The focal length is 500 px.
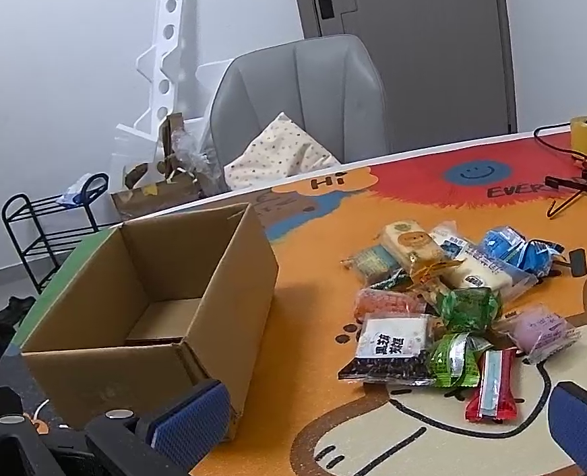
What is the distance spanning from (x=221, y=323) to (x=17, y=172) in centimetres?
253.9

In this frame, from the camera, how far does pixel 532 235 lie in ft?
1.63

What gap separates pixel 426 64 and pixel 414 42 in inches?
4.66

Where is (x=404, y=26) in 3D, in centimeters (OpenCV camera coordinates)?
(45.0, -92.9, 202.8)

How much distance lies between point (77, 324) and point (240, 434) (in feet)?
0.60

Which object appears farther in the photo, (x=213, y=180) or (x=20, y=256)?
(x=20, y=256)

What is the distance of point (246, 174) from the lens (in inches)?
51.54

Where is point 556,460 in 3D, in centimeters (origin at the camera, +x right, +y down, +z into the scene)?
(16.2, 14.2, 26.4)

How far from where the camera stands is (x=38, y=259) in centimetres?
259.1

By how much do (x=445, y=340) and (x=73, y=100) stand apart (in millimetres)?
2341

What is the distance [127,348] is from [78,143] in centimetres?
230.0

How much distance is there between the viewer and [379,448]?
320 mm

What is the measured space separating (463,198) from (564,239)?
0.16m

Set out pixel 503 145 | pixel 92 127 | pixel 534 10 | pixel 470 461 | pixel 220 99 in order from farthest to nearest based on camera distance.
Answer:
pixel 92 127 > pixel 534 10 > pixel 220 99 > pixel 503 145 > pixel 470 461

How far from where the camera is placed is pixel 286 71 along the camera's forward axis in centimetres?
134.6

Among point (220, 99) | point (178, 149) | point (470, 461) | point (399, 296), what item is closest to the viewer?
point (470, 461)

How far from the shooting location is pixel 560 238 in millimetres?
480

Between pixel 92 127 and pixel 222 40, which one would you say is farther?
pixel 92 127

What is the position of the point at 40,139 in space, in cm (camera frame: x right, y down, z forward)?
(-131.0, -50.3, 232.1)

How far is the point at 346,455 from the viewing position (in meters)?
0.32

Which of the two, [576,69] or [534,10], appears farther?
[534,10]

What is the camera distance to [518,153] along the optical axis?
704 mm

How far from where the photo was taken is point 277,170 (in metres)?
1.31
